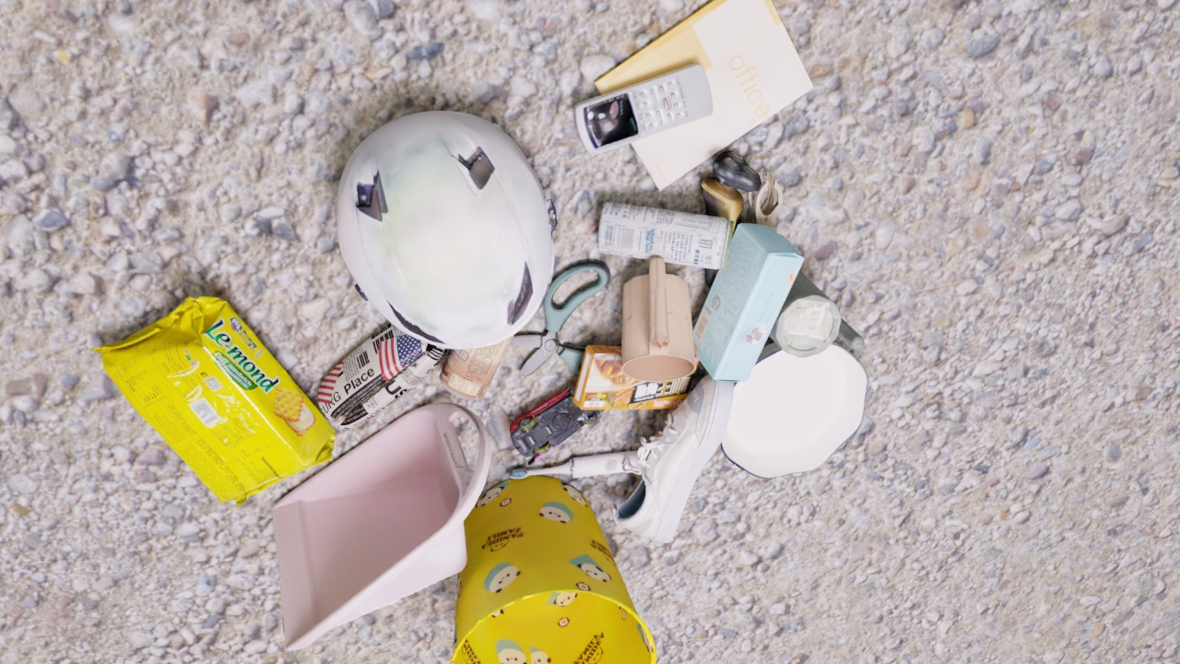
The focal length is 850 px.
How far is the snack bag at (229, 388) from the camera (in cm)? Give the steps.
Edges: (152, 323), (283, 479)
Actual size ~ 22.6 cm
Size in the image = sqrt((283 - 152)**2 + (479 - 323)**2) = 204 px
Distance = focal length * actual size / size in the image = 850 * 22.6 / 204 = 94.2 cm
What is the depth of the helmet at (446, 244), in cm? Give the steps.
Edges: (446, 110), (446, 348)
Actual size ~ 24.1 cm
Size in the image = 348 - 110 = 238 px
Distance = focal length * actual size / size in the image = 850 * 24.1 / 238 = 86.1 cm
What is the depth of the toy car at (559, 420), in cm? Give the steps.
Edges: (527, 460), (598, 411)
Actual size ~ 10.7 cm
Size in the image = sqrt((598 - 527)**2 + (460 - 411)**2) = 86 px
Distance = focal length * actual size / size in the image = 850 * 10.7 / 86 = 105.8 cm
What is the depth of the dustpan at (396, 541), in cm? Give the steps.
Edges: (278, 566), (490, 464)
Actual size ~ 26.8 cm
Size in the image = sqrt((490 - 278)**2 + (566 - 464)**2) = 235 px
Distance = focal length * actual size / size in the image = 850 * 26.8 / 235 = 96.9 cm
